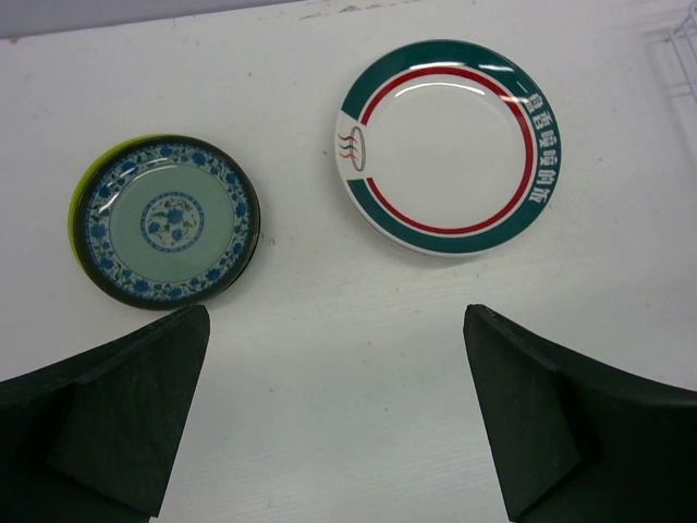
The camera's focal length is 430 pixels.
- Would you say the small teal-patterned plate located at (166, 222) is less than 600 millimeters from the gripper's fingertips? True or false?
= true
